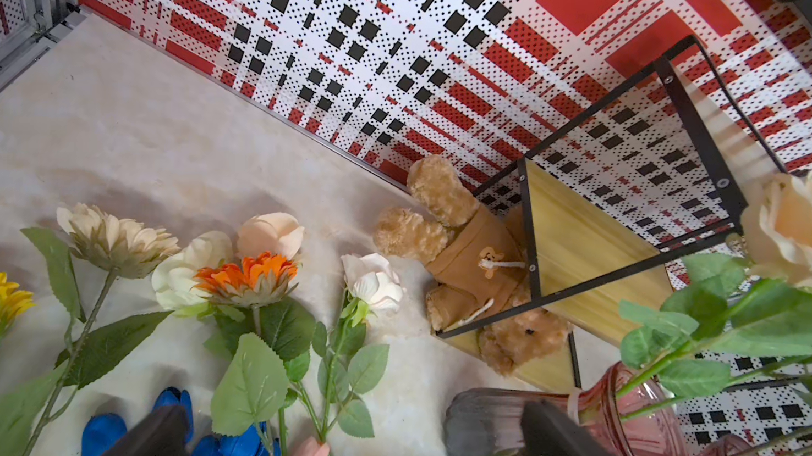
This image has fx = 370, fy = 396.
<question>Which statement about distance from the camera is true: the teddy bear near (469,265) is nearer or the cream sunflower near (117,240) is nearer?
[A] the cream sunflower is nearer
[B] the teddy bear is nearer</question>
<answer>A</answer>
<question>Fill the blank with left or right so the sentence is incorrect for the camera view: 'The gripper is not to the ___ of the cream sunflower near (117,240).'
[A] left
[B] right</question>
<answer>B</answer>
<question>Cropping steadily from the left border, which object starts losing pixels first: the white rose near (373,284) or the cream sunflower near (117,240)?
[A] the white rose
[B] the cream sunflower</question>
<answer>B</answer>
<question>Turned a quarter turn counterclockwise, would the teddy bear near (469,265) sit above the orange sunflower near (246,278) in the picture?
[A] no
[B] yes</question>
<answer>B</answer>
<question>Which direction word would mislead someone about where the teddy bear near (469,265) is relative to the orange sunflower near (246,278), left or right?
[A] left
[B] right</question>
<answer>A</answer>
